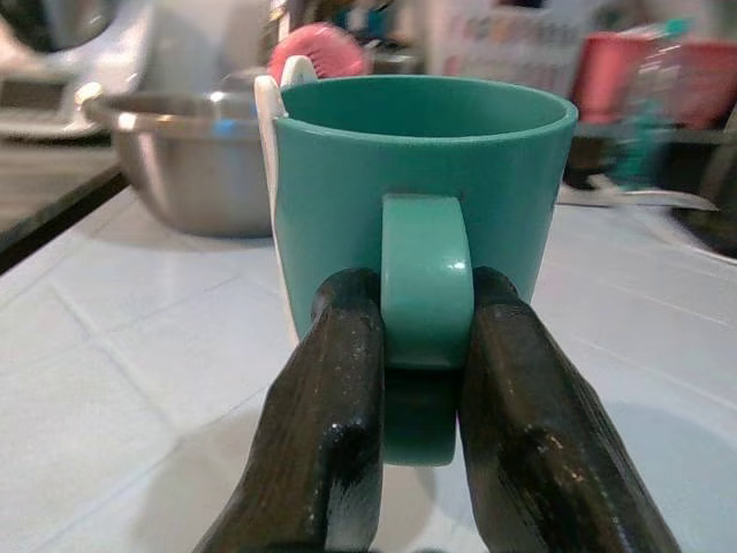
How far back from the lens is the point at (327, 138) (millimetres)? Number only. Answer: 94
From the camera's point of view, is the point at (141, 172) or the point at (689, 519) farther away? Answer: point at (141, 172)
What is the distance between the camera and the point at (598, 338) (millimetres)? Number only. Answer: 286
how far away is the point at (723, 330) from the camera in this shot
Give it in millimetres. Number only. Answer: 306
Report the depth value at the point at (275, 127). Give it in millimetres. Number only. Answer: 103
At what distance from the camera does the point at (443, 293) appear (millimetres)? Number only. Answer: 73
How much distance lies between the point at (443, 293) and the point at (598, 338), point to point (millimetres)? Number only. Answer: 253
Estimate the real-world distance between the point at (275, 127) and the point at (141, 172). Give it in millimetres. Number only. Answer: 339
